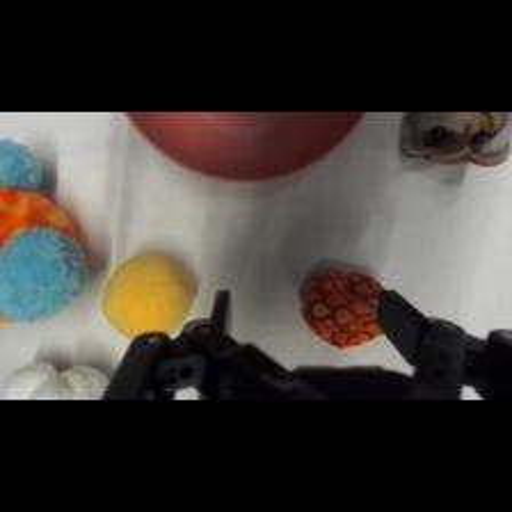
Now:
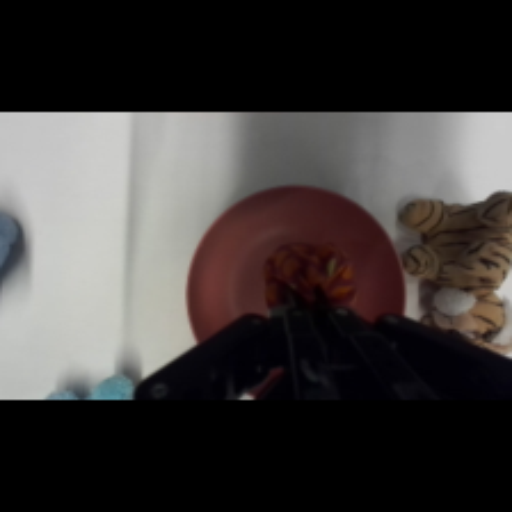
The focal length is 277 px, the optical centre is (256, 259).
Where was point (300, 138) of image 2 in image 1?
out of view
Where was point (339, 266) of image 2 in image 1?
moved
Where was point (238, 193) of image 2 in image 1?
out of view
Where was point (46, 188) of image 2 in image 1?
out of view
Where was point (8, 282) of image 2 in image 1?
out of view
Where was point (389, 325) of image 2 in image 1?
on the gripper
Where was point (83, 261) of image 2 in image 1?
out of view
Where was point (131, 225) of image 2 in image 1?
out of view
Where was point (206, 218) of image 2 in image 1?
out of view
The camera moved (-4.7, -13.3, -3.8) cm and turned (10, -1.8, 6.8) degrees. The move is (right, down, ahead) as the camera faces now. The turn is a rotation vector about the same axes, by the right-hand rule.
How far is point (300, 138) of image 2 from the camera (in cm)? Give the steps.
Same point in image 1: out of view, so can't triangulate
Depth by eye ≈ 27.8 cm
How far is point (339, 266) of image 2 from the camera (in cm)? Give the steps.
Same point in image 1: it moved, so can't triangulate
Depth by eye ≈ 15.0 cm
